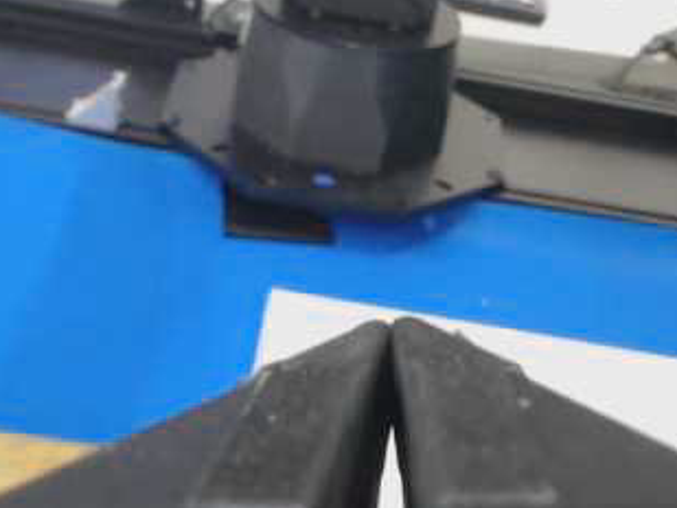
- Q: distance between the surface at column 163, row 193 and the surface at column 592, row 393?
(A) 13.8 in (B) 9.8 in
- B
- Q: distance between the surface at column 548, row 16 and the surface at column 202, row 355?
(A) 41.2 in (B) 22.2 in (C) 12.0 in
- B
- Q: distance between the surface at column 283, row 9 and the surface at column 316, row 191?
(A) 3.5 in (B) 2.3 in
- A
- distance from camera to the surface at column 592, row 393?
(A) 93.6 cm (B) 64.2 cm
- B
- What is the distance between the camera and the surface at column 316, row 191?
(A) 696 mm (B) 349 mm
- A
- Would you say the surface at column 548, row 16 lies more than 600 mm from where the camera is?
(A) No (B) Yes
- B
